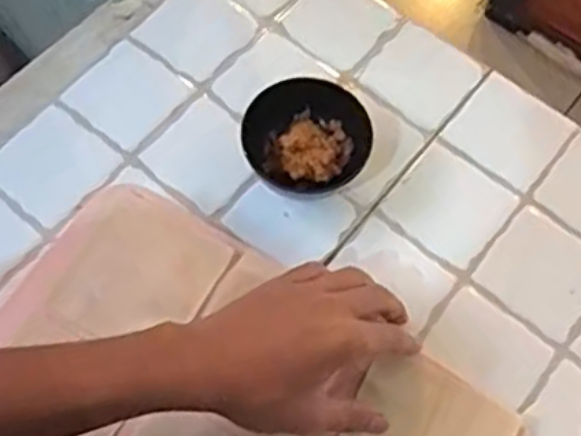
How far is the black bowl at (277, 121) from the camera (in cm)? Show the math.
Endpoints: (240, 136), (373, 136)
Real span ≈ 9.9 cm
Span in pixels = 373 − 240 = 133 px
Focal length ≈ 800 px
Distance from the camera = focal length × real span / span in pixels = 800 × 9.9 / 133 = 59.5 cm
